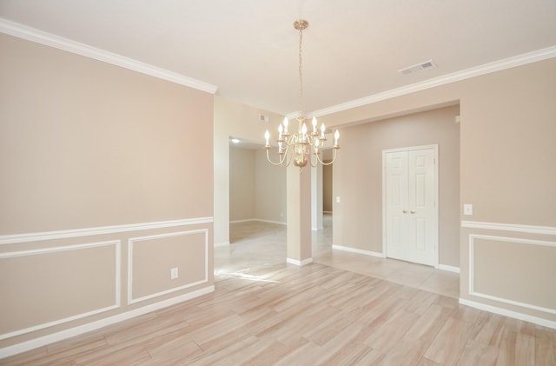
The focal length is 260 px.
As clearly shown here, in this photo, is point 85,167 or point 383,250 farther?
point 383,250

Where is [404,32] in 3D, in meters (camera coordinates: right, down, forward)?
(1.16, -1.38, 2.37)

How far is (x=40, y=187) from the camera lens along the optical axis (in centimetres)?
238

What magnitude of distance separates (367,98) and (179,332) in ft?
13.0

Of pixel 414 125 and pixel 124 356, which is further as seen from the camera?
pixel 414 125

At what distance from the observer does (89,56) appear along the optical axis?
2.65m

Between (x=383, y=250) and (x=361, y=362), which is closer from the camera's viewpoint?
(x=361, y=362)

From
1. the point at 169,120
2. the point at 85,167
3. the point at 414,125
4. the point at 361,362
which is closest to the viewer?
the point at 361,362

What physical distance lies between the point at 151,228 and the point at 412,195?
446cm

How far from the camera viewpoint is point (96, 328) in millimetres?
2637

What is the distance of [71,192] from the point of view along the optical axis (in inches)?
99.9

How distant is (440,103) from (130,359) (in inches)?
173

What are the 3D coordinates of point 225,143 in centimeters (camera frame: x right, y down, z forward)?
(-126, -96, 617)

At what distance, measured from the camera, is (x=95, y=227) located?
267 cm

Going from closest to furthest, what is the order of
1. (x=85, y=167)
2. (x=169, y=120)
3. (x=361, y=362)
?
(x=361, y=362) < (x=85, y=167) < (x=169, y=120)

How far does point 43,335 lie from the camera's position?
2363mm

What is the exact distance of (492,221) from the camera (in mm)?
3008

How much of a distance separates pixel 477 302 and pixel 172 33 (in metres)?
4.45

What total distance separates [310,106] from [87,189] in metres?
3.45

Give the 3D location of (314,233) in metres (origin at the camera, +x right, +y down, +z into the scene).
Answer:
(1.17, 1.60, 8.18)

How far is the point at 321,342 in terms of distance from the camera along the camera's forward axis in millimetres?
2414

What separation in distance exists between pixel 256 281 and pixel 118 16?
3580 mm

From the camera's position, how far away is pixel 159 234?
312 cm
